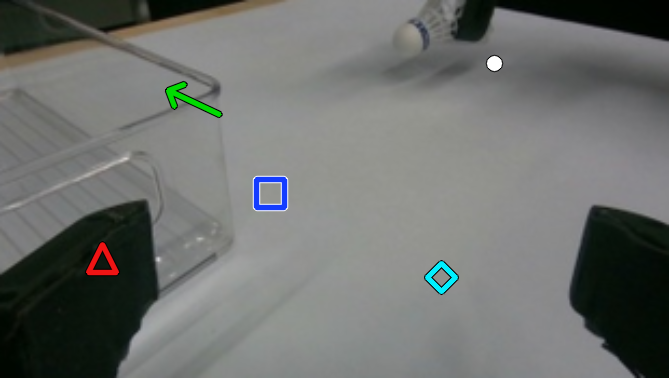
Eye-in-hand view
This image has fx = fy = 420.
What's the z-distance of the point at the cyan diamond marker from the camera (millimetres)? 189 millimeters
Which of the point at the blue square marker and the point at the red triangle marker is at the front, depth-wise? The point at the red triangle marker
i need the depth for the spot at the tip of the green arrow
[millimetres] 173 millimeters
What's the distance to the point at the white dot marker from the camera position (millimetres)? 414 millimeters
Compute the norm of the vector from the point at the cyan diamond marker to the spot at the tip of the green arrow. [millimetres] 142 millimeters
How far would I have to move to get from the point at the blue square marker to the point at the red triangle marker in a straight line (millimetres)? 163 millimeters
